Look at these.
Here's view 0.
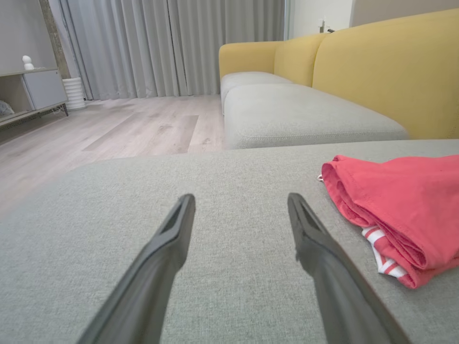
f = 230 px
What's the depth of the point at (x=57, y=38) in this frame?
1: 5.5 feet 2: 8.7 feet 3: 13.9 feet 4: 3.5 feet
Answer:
2
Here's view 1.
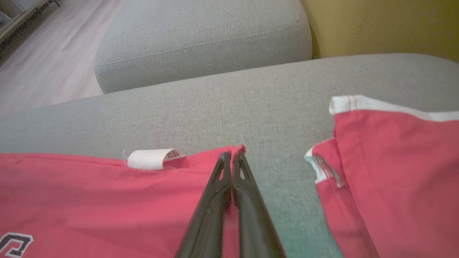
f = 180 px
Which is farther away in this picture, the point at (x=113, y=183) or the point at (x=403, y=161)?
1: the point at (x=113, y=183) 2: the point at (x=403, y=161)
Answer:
1
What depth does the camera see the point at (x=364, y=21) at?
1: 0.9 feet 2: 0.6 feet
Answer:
1
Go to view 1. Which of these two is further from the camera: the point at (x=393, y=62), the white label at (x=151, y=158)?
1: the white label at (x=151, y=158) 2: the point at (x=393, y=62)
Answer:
2
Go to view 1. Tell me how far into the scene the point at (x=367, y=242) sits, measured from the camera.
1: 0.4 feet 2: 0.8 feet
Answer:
1
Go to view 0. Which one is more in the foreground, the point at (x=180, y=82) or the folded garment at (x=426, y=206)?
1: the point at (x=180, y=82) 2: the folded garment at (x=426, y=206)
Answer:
2
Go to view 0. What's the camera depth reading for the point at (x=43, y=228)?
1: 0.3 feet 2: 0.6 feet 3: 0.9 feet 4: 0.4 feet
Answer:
3
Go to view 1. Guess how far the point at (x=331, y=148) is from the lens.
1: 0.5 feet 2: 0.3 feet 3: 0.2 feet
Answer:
1
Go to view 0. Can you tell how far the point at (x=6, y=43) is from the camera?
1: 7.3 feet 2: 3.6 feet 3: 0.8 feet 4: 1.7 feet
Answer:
1
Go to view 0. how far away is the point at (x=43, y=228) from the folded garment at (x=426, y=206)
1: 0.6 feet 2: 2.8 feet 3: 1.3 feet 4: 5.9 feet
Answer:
3
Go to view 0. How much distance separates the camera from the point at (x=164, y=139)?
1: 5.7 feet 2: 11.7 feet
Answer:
1
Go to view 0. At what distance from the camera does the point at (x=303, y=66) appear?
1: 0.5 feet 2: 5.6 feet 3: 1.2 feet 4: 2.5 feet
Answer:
2
